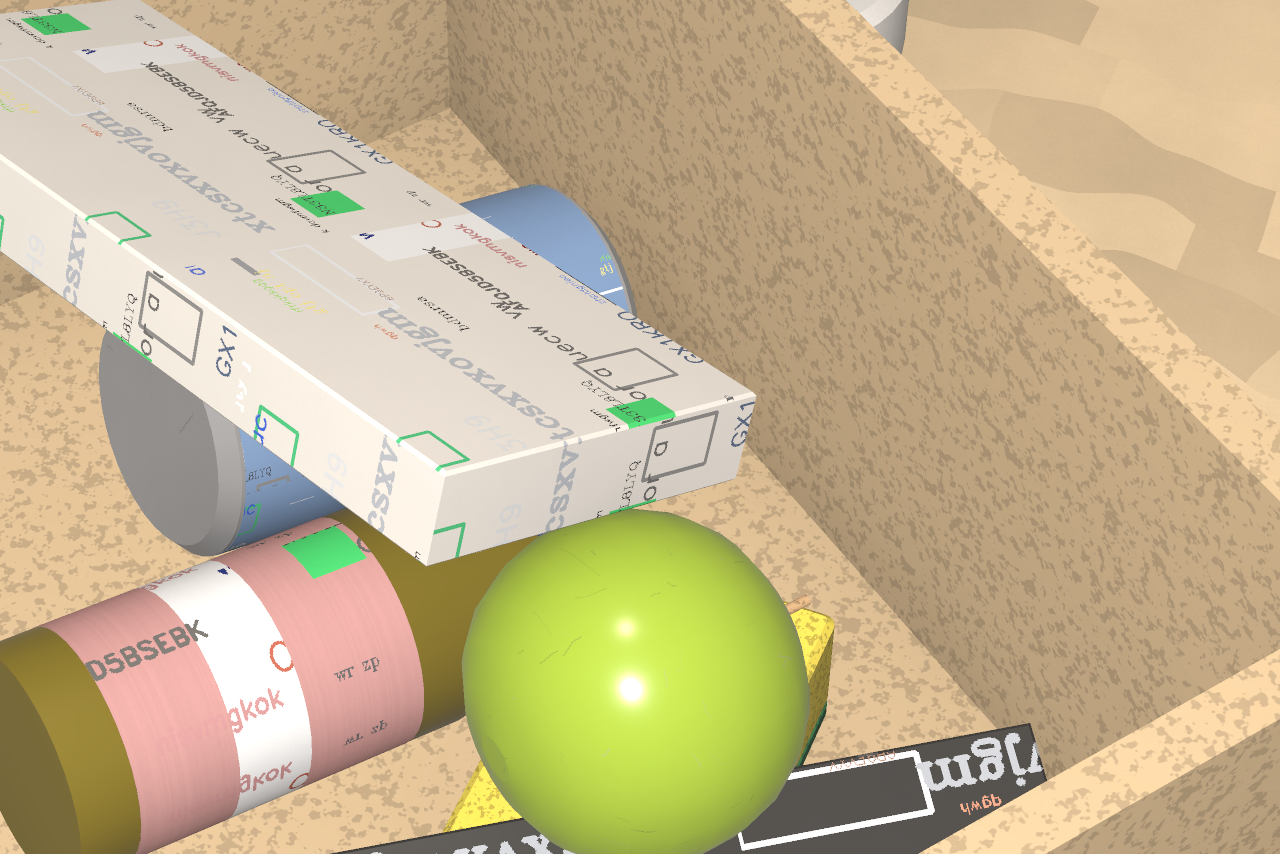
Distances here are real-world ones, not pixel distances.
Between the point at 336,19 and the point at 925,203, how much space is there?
0.244 meters

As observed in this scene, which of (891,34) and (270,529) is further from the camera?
(891,34)

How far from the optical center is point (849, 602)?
905 millimetres

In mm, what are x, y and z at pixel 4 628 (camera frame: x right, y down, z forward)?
(-167, 53, 895)

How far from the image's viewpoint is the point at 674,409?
0.733 meters

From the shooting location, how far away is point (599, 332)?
0.759 meters

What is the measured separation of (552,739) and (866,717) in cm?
19.1

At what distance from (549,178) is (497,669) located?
0.961 feet

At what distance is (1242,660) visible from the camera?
75.5 centimetres

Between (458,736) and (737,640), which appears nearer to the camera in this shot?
(737,640)

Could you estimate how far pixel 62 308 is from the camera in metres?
0.969

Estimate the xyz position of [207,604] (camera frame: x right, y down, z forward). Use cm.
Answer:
(-9.9, 4.1, 77.9)

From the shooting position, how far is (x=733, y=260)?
89.7cm

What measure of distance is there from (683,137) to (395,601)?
16.7 cm

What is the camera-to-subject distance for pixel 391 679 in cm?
79.1

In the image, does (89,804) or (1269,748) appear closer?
(1269,748)

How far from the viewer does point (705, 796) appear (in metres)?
0.709
